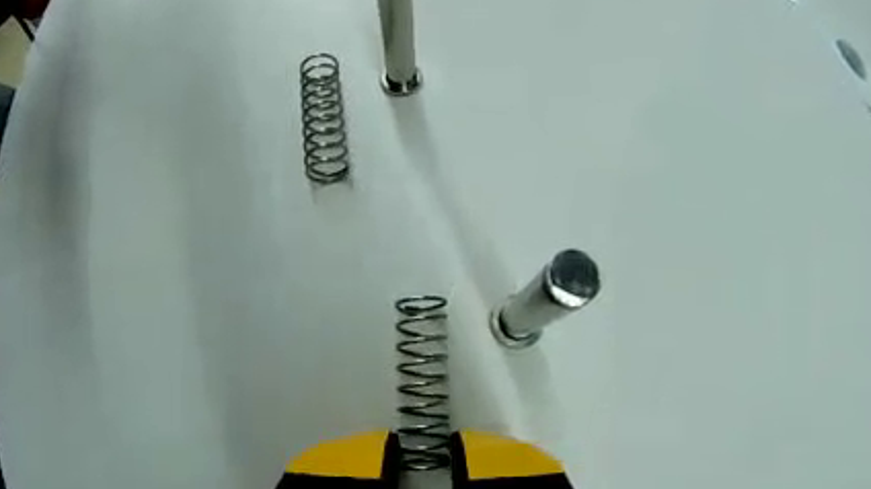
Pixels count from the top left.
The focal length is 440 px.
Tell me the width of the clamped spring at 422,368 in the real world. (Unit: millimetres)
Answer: My estimate is 16 mm.
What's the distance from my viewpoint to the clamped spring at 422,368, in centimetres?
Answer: About 12.7 cm from the camera.
